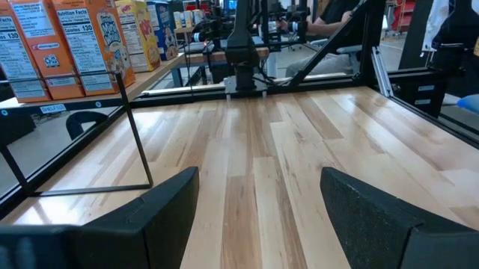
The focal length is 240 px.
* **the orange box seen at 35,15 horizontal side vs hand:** left
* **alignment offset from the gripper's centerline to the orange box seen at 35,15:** left 249 millimeters, up 93 millimeters
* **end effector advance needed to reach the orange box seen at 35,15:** 212 millimeters
